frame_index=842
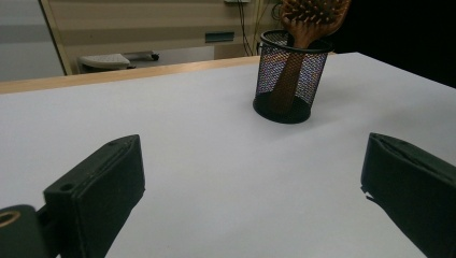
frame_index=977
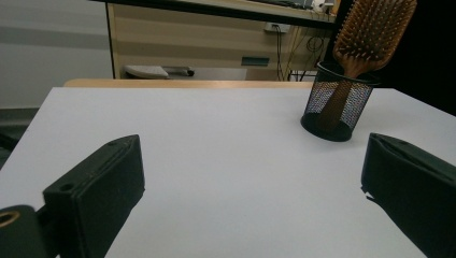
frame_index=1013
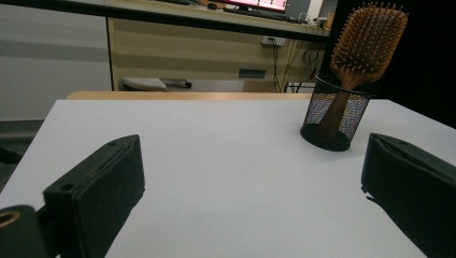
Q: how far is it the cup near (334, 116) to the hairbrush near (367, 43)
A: Roughly 12.6cm.
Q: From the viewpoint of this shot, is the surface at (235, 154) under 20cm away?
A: No
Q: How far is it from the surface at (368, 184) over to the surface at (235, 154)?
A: That's roughly 23.1cm.
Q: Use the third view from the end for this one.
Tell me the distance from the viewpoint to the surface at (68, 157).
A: 22.8cm.
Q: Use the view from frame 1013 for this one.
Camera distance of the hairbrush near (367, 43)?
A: Close to 35.4cm.
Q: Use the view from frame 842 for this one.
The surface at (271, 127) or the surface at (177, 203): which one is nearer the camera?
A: Closer: the surface at (177, 203)
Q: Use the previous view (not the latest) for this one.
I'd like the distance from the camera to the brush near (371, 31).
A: About 33.8cm from the camera.
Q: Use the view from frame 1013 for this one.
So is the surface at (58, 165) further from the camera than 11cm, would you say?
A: Yes
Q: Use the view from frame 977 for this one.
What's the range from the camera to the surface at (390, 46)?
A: I'd estimate 33.4cm.
